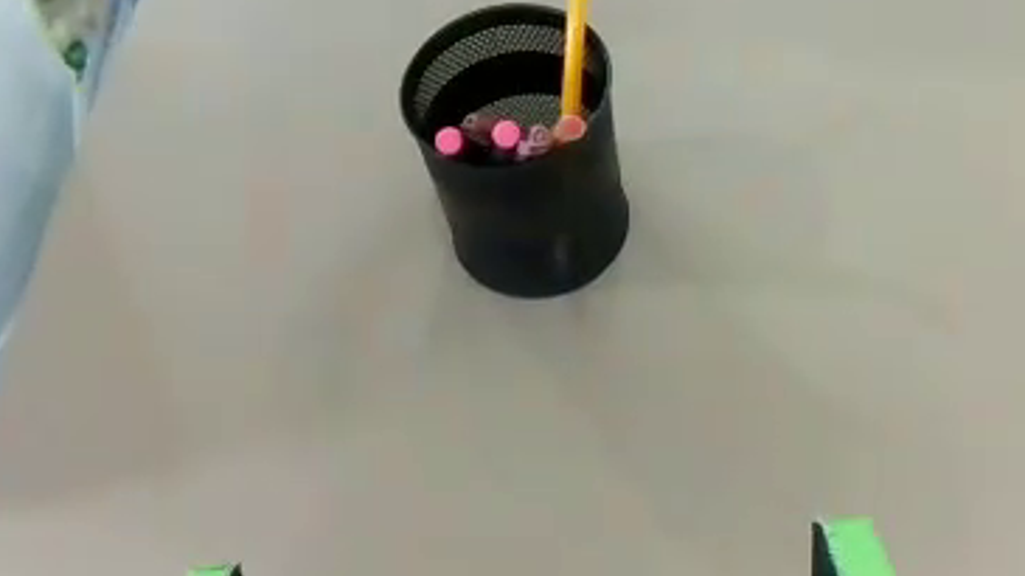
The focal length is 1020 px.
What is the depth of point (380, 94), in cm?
52.7
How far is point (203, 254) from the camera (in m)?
0.495
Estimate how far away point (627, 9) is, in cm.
52.9
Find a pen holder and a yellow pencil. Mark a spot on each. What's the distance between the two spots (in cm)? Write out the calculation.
Pen holder: at (534, 223), depth ≈ 40.0 cm
Yellow pencil: at (574, 26), depth ≈ 38.7 cm
Gap across the image ≈ 7.8 cm
Depth gap = 40.0 - 38.7 = 1.3 cm
Total distance = √(gap across the image² + depth gap²) = √(7.8² + 1.3²) = 7.9 cm
